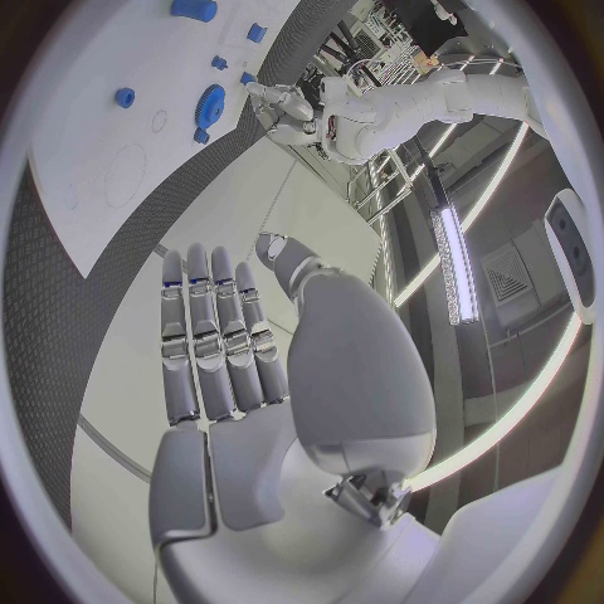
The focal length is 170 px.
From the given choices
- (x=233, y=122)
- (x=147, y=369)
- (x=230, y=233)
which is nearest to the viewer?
(x=233, y=122)

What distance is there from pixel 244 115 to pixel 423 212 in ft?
9.915

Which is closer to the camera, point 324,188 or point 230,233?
point 230,233

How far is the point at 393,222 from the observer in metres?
2.852

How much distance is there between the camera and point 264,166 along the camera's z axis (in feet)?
3.409

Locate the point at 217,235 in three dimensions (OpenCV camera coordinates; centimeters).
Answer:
(-46.1, -30.4, 90.3)

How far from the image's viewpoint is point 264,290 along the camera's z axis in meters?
1.025

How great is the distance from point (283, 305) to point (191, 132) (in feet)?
2.944

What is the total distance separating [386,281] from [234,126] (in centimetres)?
241.0

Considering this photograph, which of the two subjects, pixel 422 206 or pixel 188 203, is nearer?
pixel 188 203

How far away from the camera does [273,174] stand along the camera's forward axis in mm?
1067

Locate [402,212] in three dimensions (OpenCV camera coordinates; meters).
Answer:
(1.988, -1.336, 2.652)

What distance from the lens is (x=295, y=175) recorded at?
113.3 centimetres

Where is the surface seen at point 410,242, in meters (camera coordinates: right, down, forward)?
(1.929, -0.791, 2.404)

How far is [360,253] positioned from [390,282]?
4.020ft

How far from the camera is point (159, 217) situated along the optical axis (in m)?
0.235

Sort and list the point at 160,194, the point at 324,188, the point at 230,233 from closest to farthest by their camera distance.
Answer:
the point at 160,194, the point at 230,233, the point at 324,188

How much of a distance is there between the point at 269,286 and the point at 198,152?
809 mm

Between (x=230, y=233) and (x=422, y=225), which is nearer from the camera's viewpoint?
(x=230, y=233)

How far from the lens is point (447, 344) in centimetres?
149.7

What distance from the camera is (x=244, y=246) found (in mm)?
976

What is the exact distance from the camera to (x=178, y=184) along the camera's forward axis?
239mm

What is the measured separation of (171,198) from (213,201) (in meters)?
0.777
